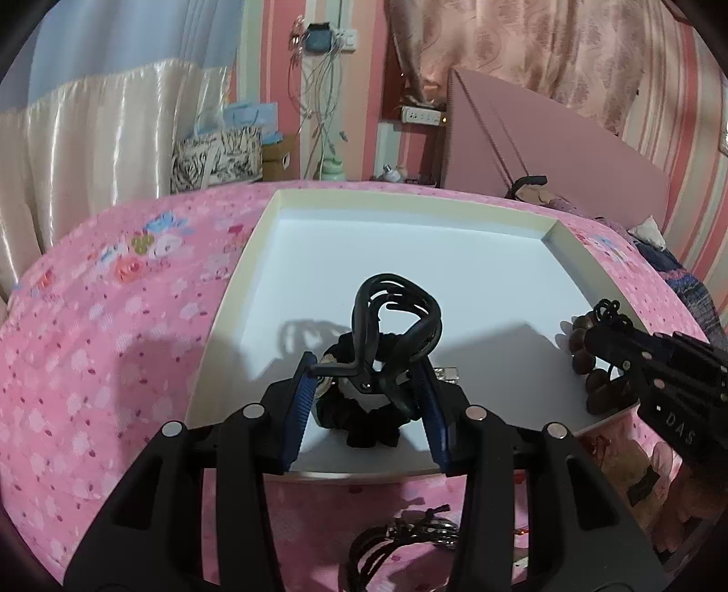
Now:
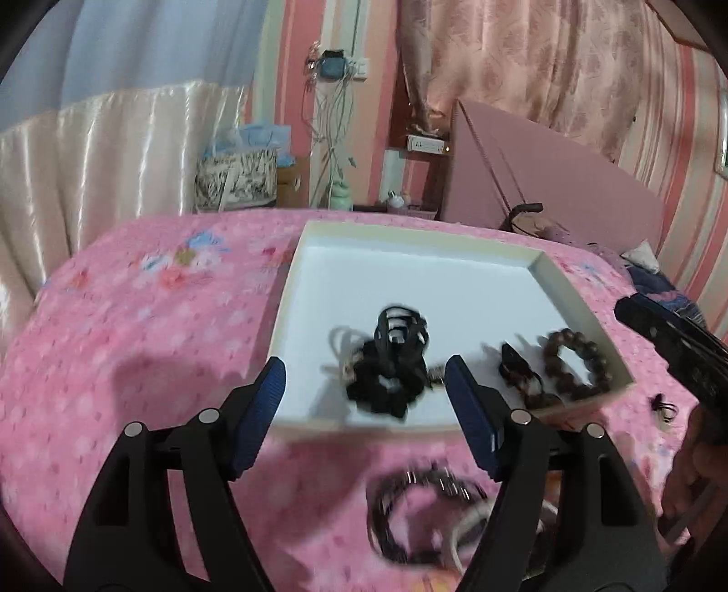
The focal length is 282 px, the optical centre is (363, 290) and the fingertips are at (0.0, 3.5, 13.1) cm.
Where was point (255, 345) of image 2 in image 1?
[205, 344]
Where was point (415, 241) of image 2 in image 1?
[409, 208]
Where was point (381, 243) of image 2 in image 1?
[368, 212]
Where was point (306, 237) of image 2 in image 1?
[277, 209]
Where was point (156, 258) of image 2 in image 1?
[112, 247]
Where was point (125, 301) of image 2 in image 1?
[77, 298]
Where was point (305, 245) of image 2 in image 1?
[274, 217]
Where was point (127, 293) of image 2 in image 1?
[81, 290]
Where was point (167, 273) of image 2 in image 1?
[121, 262]
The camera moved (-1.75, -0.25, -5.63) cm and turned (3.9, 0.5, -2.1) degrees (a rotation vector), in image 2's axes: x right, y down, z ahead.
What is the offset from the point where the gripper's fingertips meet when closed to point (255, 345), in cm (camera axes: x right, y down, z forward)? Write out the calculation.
Match in image 1: (205, 344)
Lens distortion: too large to triangulate
Depth ≈ 21.0 cm
Right of the camera ≈ -8.6 cm
Down from the camera ≈ 4.4 cm
Offset = (right, down, depth) - fingertips = (-8.6, 4.4, 21.0) - (0.0, 3.5, 13.1) = (-8.6, 0.9, 7.9) cm
Between the fingers? no
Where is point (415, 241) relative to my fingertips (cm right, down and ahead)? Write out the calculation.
Match in image 1: (409, 208)
Lens distortion: too large to triangulate
Depth ≈ 33.4 cm
Right of the camera ≈ 6.3 cm
Down from the camera ≈ -5.9 cm
Offset = (right, down, depth) - fingertips = (6.3, -5.9, 33.4) - (0.0, 3.5, 13.1) = (6.3, -9.4, 20.3) cm
Between the fingers? no
